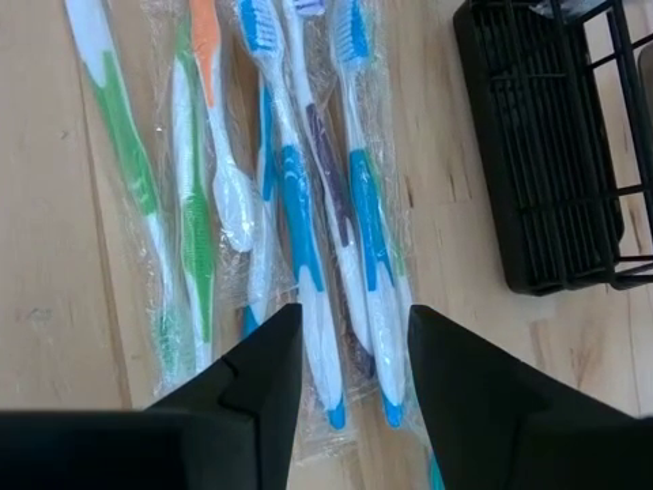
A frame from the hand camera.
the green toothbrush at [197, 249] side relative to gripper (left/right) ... Left
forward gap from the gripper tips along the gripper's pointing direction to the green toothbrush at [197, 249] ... 6 centimetres
